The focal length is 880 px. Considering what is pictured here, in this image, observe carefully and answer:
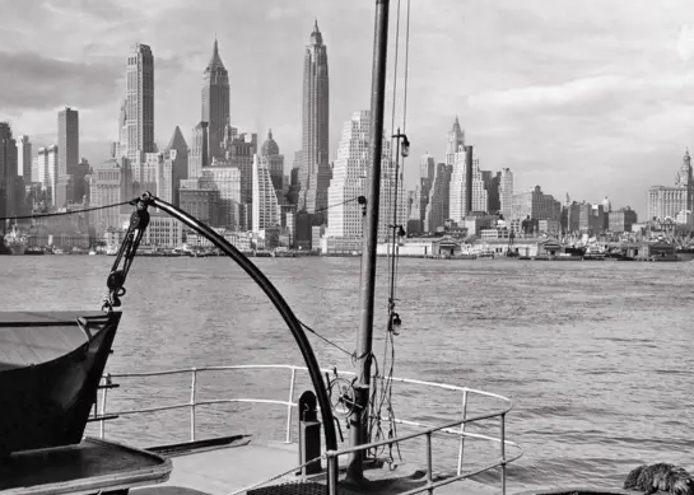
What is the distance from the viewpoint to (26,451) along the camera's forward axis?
8545 millimetres

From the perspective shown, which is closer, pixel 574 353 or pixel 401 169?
pixel 401 169

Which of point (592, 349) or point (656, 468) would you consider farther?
point (592, 349)

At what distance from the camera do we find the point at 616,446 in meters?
31.8

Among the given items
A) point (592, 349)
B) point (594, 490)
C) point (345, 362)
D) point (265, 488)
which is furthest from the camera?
point (592, 349)

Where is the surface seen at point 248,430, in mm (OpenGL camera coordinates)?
(-3767, -7047, -33630)

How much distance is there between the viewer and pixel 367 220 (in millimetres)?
12305

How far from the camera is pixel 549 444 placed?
31.9 meters

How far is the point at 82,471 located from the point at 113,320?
1525mm

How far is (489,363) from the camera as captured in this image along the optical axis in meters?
53.4

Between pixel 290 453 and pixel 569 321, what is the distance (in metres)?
69.6

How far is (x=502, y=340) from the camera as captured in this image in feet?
215

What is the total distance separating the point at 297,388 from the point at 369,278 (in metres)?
29.5

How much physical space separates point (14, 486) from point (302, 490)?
4013 millimetres

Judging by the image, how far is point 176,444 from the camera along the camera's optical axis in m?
13.5

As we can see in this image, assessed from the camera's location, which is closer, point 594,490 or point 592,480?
point 594,490

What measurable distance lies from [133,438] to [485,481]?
44.1 feet

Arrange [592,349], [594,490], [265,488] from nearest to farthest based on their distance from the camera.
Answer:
[265,488] → [594,490] → [592,349]

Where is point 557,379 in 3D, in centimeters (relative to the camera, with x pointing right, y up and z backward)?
(1127, -710, -4674)

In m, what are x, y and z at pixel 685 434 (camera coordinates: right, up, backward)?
(13.22, -7.31, -33.92)

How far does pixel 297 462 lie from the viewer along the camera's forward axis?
12.4m

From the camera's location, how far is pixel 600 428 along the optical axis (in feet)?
114

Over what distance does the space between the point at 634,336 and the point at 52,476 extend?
65291mm
